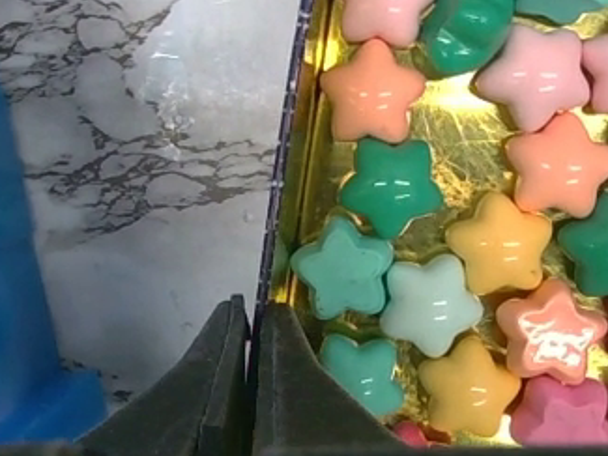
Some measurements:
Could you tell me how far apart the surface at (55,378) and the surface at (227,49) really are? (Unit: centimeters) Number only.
9.5
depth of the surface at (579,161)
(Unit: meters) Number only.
0.164
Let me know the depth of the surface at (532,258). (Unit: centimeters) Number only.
16.8
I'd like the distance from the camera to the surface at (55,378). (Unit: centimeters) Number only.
18.9
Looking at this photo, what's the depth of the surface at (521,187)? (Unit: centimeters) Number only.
16.7
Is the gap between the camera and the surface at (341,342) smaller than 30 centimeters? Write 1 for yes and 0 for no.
1
